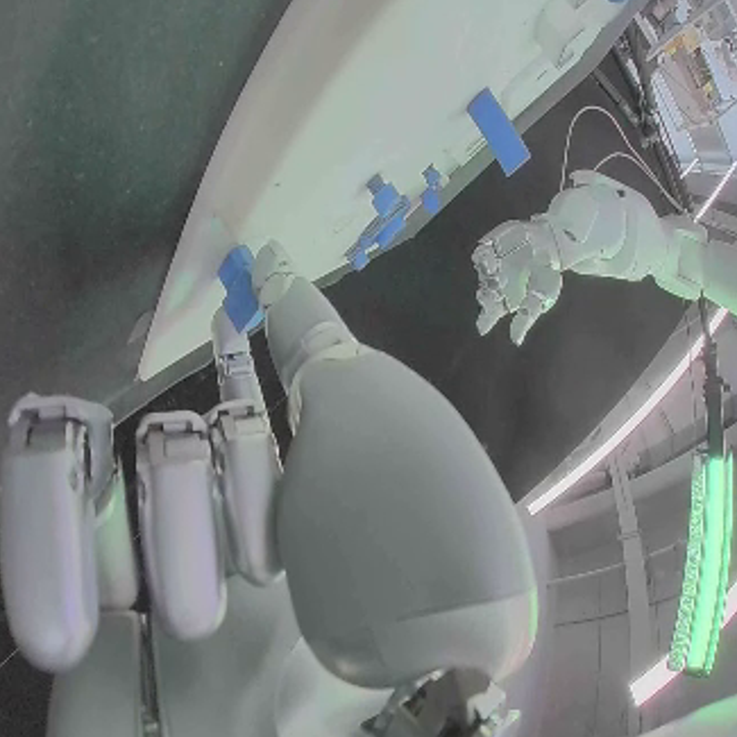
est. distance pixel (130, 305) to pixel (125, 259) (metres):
0.03
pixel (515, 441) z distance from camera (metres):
1.26
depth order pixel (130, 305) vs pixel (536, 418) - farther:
pixel (536, 418)
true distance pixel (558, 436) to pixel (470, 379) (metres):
0.49
